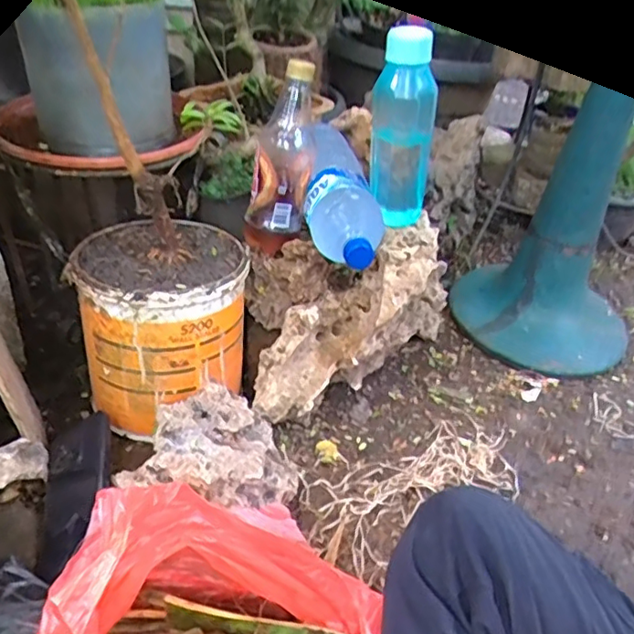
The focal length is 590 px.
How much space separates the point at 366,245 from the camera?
0.631 meters

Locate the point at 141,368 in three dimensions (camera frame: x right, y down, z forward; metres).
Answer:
(-0.178, 0.052, 0.596)

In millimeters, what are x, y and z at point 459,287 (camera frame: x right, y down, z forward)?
(283, -59, 1173)

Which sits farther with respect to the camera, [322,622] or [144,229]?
[144,229]

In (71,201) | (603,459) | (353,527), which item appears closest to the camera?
(353,527)

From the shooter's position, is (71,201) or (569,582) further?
(71,201)

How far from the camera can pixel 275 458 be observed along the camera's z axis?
0.618 meters

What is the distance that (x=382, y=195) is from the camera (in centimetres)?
75.4

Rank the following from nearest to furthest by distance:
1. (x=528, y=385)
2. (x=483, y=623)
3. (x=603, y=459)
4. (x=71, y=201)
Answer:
(x=483, y=623), (x=603, y=459), (x=528, y=385), (x=71, y=201)

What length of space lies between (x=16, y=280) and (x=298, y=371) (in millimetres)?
467

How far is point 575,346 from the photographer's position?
90.4 centimetres

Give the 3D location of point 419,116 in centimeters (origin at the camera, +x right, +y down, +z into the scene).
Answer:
(11.3, -22.1, 65.0)

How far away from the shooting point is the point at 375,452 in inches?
28.83

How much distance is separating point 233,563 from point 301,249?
0.359 m

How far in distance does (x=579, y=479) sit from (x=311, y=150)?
0.525 meters

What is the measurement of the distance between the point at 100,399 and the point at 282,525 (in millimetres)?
286

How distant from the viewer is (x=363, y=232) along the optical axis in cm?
67.1

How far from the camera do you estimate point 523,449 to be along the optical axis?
0.755 m

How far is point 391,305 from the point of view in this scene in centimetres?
65.5

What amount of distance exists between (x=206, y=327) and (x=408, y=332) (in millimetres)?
355

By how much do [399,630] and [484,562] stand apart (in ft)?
0.263

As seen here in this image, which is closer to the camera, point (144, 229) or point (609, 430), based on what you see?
point (144, 229)

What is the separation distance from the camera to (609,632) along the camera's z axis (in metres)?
0.397
